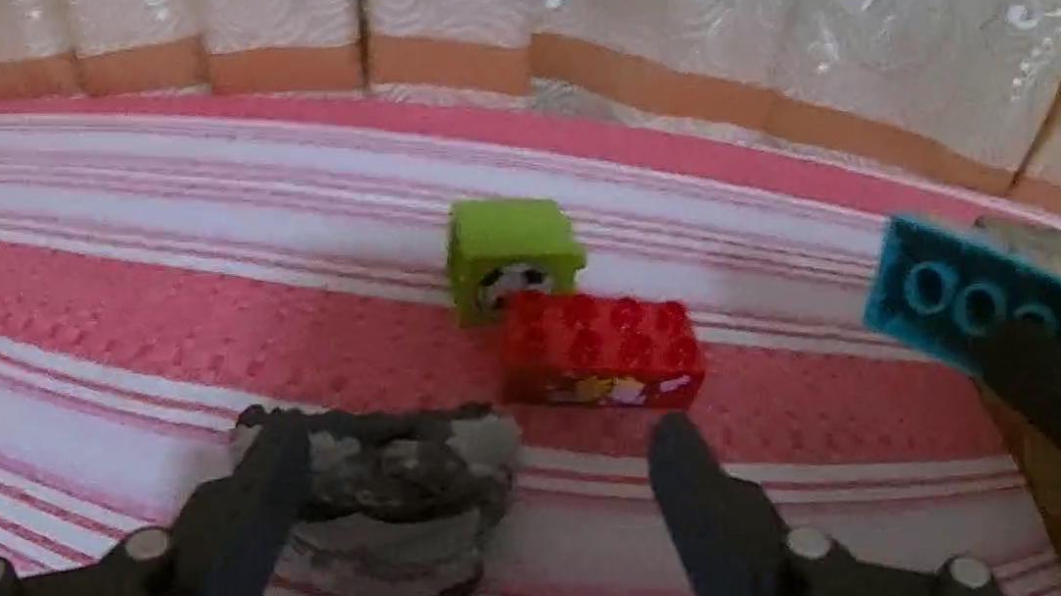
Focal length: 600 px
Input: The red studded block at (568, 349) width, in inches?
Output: 1.4
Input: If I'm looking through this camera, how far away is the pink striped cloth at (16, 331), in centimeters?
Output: 17.6
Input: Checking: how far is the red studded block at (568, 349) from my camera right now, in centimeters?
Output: 17.7
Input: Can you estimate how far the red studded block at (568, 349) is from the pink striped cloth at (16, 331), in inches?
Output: 7.9
